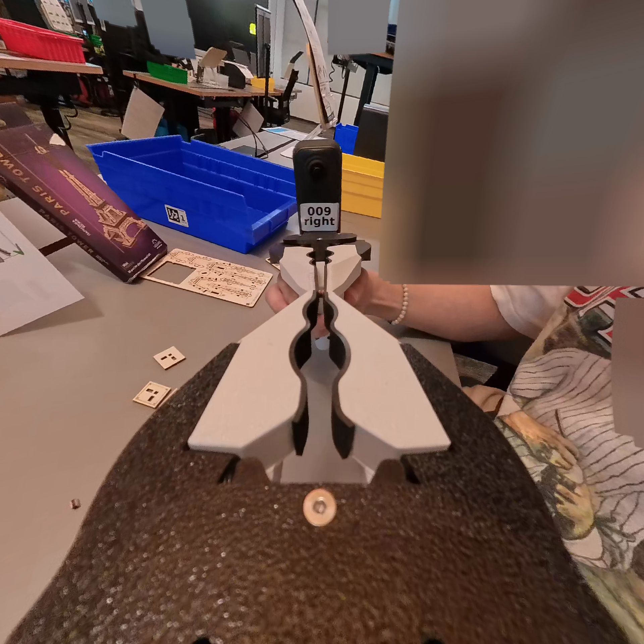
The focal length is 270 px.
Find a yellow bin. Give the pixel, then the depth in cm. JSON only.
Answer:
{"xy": [362, 188], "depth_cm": 69.6}

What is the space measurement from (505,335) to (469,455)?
39.9cm

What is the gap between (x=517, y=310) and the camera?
35.2 centimetres

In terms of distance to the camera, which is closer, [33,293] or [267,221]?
[33,293]

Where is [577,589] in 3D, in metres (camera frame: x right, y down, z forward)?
(0.041, 0.043, 0.044)

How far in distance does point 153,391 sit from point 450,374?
34.0 cm

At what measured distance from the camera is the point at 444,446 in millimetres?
64

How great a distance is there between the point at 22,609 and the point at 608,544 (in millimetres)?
351

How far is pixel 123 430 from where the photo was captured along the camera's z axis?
0.752 feet

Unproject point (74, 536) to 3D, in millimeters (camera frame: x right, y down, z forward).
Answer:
(-162, 141, 177)

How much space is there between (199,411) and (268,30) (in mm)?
2581

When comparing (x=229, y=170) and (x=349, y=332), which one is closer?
(x=349, y=332)

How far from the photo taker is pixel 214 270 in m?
0.417

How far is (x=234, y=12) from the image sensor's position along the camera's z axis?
4.139 m

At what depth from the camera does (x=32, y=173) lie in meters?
0.298

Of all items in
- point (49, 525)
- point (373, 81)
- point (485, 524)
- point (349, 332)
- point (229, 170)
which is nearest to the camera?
point (485, 524)

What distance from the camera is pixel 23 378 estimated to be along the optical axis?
0.806ft

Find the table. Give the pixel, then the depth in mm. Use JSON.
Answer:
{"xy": [87, 366], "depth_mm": 266}

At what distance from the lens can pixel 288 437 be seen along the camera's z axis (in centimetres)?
6.9

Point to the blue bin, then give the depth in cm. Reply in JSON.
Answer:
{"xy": [195, 188], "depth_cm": 41.2}

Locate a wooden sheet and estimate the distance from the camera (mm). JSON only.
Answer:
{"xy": [212, 275], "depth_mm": 408}
